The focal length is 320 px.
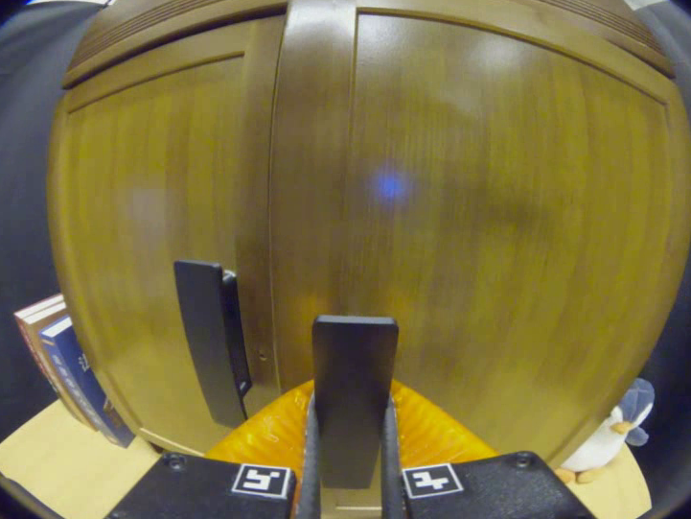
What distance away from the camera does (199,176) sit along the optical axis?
6.69 inches

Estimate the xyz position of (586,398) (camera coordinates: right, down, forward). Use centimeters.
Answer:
(18.3, 11.9, 15.5)

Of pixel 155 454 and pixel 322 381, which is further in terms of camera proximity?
pixel 155 454

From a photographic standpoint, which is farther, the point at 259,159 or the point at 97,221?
the point at 97,221

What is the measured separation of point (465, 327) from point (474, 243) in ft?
0.175

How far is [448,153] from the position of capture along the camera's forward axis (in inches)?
5.19

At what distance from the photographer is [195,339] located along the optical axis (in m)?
0.163

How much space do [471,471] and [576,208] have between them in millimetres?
147

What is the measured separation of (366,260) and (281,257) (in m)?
0.046

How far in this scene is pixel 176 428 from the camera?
10.54 inches

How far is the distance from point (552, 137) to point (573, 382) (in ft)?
0.590

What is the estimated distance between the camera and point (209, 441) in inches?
10.38

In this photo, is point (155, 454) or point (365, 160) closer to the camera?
point (365, 160)

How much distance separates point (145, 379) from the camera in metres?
0.243

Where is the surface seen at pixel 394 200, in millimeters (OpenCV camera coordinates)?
(23, -32, 143)

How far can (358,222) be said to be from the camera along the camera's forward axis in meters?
0.149

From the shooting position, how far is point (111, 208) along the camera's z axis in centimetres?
18.7

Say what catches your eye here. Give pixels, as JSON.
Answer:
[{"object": "small penguin toy", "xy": [602, 450]}]
